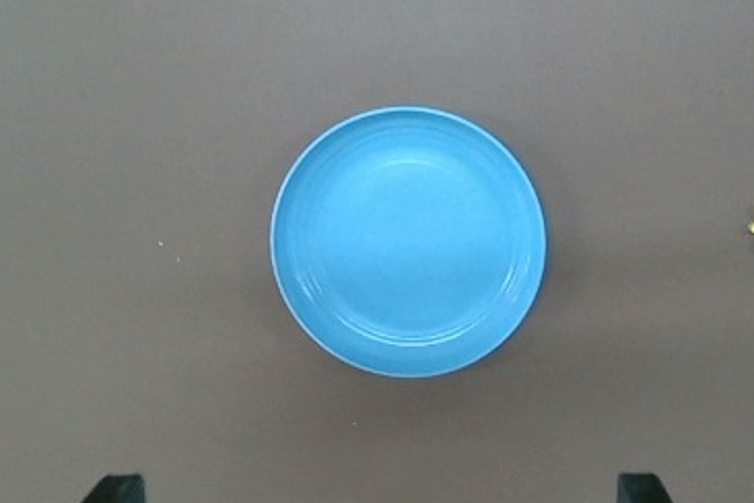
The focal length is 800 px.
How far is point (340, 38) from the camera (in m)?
0.581
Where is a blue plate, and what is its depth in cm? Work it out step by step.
Location: (408, 217)
Edge pixels: (272, 242), (544, 242)
Span in pixels = 544 - 272 = 272 px
Physical span ~ 19.6 cm
Depth = focal length * physical span / span in pixels = 800 * 19.6 / 272 = 57.6 cm
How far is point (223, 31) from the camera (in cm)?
58.3
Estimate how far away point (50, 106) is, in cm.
59.6
